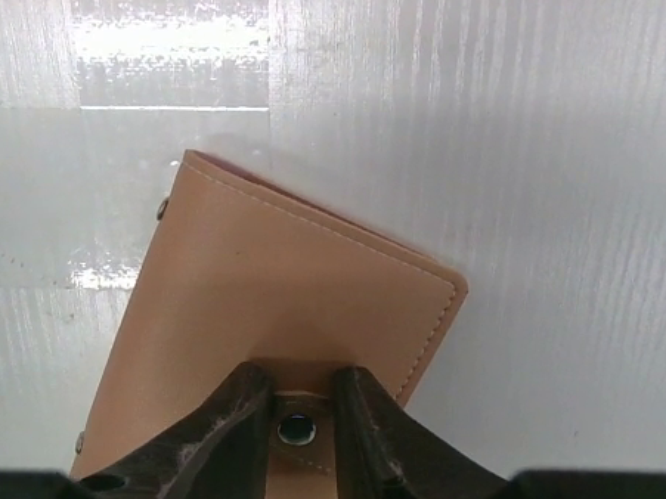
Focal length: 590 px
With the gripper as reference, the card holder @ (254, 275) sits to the left.
